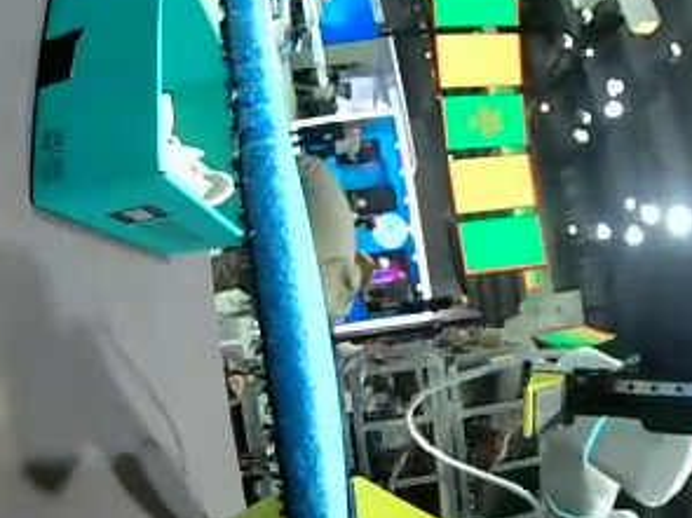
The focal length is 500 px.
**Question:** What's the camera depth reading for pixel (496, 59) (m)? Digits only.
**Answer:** 7.29

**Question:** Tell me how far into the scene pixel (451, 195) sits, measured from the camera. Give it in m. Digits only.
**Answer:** 7.66

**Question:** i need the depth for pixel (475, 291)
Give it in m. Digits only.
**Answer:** 7.69

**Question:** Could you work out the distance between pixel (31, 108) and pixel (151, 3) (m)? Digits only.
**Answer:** 0.16

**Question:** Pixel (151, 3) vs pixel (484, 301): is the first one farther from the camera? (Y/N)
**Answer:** N

